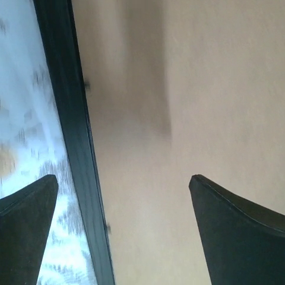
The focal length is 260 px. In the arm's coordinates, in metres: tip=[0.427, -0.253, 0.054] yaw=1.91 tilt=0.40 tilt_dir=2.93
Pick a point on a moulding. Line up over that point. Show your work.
Moulding: at (66, 89)
Going straight down, the gripper lands at: (115, 148)
Error right in the image ≈ -0.028 m
Error up in the image ≈ 0.043 m
Image right, in the arm's axes = (cos(yaw), sin(yaw)) = (cos(1.91), sin(1.91)) = (-0.333, 0.943)
Image up, in the arm's axes = (-sin(yaw), cos(yaw)) = (-0.943, -0.333)
Move = error right × image right + error up × image up = -0.028 × (-0.333, 0.943) + 0.043 × (-0.943, -0.333) = (-0.031, -0.041) m
Goal = tip + move = (0.427, -0.253) + (-0.031, -0.041) = (0.396, -0.294) m
Distance to move = √((-0.031)² + (-0.041)²) = 0.051 m
Lined up to begin with (within 0.02 m)? 0.051 ≥ 0.02, so no
